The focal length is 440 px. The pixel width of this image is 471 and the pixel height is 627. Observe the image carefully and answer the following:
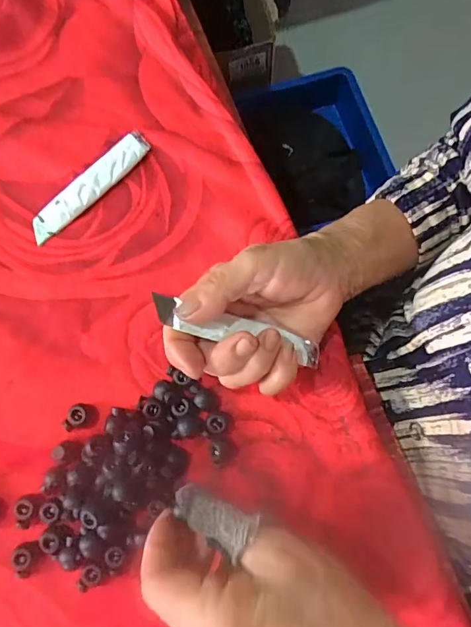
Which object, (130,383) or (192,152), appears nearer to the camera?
(130,383)

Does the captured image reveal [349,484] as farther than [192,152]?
No

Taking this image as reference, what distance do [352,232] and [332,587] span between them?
20.6cm

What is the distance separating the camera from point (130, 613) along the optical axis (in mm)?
283

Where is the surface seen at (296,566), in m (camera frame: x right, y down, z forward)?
(0.028, 0.118, 0.210)

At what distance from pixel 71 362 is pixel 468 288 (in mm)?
257

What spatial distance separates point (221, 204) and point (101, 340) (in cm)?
13.3

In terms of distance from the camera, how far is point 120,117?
0.351 m

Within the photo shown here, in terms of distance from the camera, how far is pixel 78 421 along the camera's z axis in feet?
0.952

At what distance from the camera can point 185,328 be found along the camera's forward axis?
0.861ft

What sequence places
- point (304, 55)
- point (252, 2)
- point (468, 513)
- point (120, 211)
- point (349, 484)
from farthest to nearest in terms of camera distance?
point (304, 55)
point (252, 2)
point (120, 211)
point (349, 484)
point (468, 513)

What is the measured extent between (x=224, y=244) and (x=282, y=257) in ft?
0.255

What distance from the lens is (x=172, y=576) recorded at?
0.213 metres

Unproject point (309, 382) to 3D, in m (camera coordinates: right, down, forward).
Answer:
(0.051, 0.047, 0.305)

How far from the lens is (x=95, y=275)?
0.323 metres

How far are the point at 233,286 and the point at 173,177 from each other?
0.428 ft

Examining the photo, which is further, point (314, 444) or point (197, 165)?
point (197, 165)

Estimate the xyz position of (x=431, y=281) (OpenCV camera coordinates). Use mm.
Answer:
(128, -21, 288)

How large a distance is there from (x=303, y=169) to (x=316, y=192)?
0.132 feet

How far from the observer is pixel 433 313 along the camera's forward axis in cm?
26.9

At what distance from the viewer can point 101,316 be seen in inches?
12.50

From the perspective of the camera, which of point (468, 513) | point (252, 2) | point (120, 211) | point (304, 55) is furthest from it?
point (304, 55)

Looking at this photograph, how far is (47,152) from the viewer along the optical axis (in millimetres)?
338
